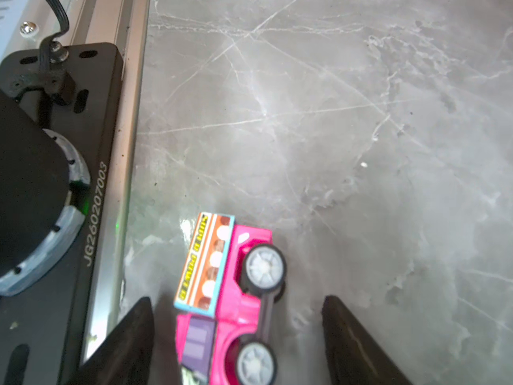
To line the gripper up with the black base plate at column 96, row 212, it needs to move 0.061 m to the left.
Aiming the end effector at the pink truck at column 228, row 298 requires, in the camera image, a move up.
The axial distance from the jaws to the black base plate at column 96, row 212 is 0.034 m.
